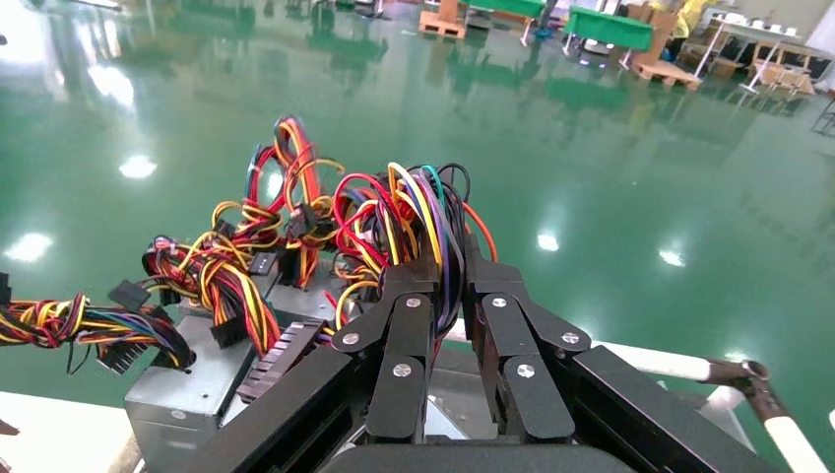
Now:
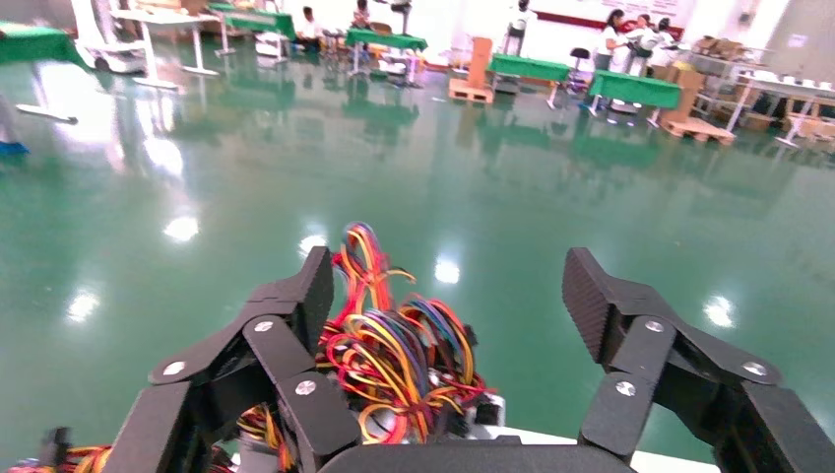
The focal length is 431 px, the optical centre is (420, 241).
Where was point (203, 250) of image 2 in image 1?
[160, 185]
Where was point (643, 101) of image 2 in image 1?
[615, 42]
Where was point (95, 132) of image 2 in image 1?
[28, 54]
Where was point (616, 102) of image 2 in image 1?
[589, 42]
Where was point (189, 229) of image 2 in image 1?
[144, 163]
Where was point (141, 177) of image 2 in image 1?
[86, 107]
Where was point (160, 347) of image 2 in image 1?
[119, 274]
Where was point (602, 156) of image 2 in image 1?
[572, 97]
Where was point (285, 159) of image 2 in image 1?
[245, 91]
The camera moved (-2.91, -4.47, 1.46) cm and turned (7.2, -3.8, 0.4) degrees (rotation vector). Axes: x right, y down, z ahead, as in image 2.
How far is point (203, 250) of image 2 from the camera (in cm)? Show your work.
In image 1: (160, 185)
Lens distortion: small
With the camera's turn undone = (160, 185) rotated by (-7.2, 3.8, -0.4) degrees = (199, 242)
Disparity in y = 242 − 250 = -8 px, too small to triangulate
Estimated depth ≈ 209.5 cm
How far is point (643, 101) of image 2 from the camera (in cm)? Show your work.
In image 1: (615, 42)
Lens distortion: small
With the camera's turn undone = (615, 42) rotated by (-7.2, 3.8, -0.4) degrees = (639, 98)
Disparity in x = 639 − 643 = -4 px, too small to triangulate
Estimated depth ≈ 495.8 cm
